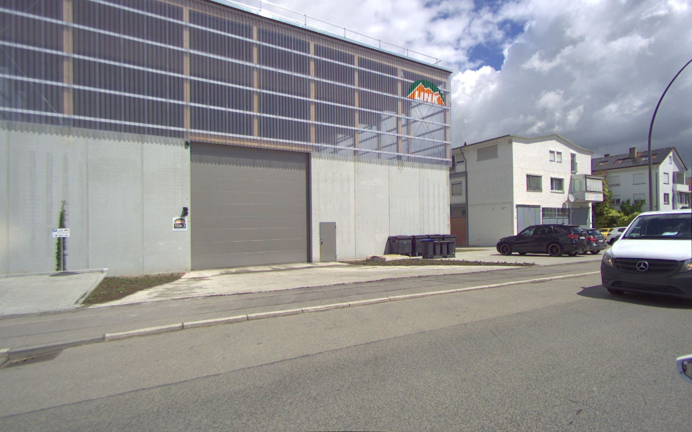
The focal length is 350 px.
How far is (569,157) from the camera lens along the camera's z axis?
37.8m

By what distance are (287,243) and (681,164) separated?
214ft

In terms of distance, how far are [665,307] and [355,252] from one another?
16.1 meters

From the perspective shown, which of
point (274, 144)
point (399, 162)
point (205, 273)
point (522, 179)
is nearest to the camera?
point (205, 273)

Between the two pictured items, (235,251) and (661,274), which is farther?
(235,251)

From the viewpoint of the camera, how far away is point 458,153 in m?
36.6

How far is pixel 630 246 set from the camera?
7766mm

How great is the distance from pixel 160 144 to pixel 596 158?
213ft

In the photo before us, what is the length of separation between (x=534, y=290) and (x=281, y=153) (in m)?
14.7

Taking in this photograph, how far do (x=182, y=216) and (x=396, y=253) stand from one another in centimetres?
1153

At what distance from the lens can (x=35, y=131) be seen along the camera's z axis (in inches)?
545

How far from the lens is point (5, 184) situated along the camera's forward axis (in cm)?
1340

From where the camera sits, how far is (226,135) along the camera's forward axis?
17624mm

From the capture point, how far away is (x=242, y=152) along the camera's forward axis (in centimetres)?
1837

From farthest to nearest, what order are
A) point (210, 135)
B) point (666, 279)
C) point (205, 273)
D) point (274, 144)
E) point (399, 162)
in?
1. point (399, 162)
2. point (274, 144)
3. point (210, 135)
4. point (205, 273)
5. point (666, 279)

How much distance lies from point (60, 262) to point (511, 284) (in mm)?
15162

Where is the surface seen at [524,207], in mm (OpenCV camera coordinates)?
(16158, -1009, 32683)

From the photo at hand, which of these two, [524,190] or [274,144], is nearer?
[274,144]

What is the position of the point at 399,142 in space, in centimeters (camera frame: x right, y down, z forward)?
(337, -486, 2340)

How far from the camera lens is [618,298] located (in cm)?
698

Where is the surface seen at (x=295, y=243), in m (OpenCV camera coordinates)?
(-3.01, 1.37, 19.83)

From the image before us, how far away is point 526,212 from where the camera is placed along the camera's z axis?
32842 mm

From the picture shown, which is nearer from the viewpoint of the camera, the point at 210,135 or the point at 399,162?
the point at 210,135
